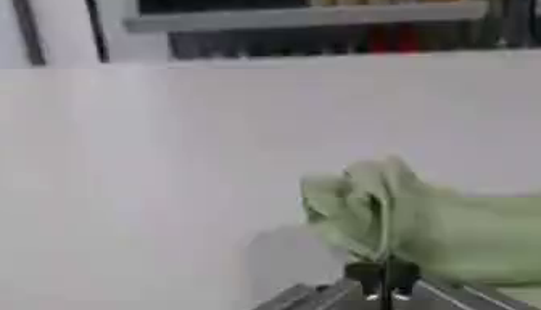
**Question:** How far away from the viewer does point x=49, y=236 sit (inches)? Roughly is fine. Answer in JSON.
**Answer:** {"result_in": 13}

**Question:** I need the actual distance from point x=374, y=101 to point x=432, y=180, not the on-screen one. Measure in inches. Roughly is fine. Answer in JSON.
**Answer:** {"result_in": 6}

**Question:** How far into the scene is point x=432, y=180, counting from the camera (inches)? Roughly is fine. Answer in JSON.
**Answer:** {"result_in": 13}

**Question:** quick q: point x=374, y=101 farther from cam than point x=7, y=299? Answer in JSON.
**Answer:** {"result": true}

**Question:** Order point x=506, y=84 and point x=5, y=262 by distance to the camera: which is closest? Answer in JSON.
**Answer:** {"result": "point x=5, y=262"}

**Question:** What depth does the camera see point x=422, y=195 at (inches)? Roughly is fine. Answer in JSON.
**Answer:** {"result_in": 12}

